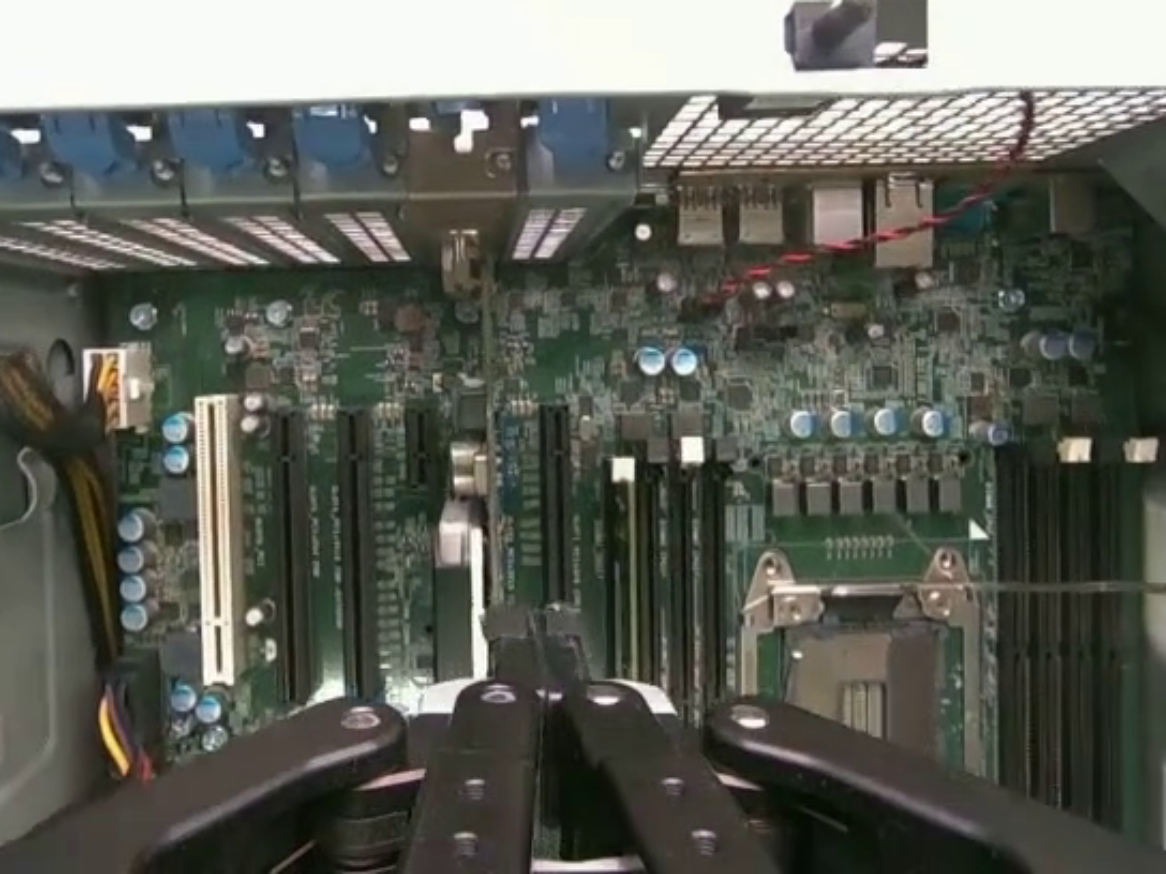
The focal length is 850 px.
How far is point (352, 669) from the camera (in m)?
0.259
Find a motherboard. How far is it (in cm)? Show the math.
Location: (764, 476)
Edges: (121, 485), (1117, 485)
Size in pixels = 1117 - 121 = 996 px
True size ≈ 31.2 cm
Distance from the camera = focal length · true size / size in pixels = 850 · 31.2 / 996 = 26.6 cm
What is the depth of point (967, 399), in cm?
26.3
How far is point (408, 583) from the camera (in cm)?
26.1
